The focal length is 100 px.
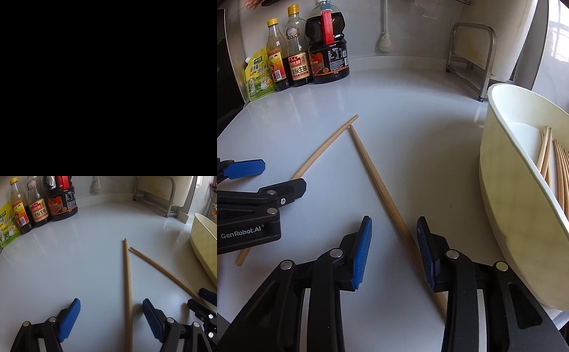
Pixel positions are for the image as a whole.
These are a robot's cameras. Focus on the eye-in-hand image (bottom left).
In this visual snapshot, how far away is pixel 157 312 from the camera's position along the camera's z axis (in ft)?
0.248

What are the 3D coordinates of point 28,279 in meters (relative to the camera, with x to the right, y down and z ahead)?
(-0.154, 0.024, 0.145)

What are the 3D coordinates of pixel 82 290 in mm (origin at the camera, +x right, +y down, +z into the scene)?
(-36, 36, 132)

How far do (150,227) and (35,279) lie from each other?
290 mm

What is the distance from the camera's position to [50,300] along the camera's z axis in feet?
0.395

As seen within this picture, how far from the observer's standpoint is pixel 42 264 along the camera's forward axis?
16.5cm

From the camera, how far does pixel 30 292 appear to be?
12.7 cm

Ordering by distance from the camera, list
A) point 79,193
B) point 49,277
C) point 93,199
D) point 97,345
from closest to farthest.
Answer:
point 97,345
point 49,277
point 79,193
point 93,199

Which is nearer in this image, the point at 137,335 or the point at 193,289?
the point at 137,335

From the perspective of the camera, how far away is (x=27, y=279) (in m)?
0.144

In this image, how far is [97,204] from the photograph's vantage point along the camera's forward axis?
1.214ft

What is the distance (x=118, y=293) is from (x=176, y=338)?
0.307ft

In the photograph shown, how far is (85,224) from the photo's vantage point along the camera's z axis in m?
0.249

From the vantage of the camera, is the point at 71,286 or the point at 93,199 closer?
the point at 71,286

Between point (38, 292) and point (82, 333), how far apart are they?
97mm

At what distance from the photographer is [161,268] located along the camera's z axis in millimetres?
149

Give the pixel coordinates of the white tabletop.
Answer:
[63,271]

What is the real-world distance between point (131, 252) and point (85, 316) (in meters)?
0.130
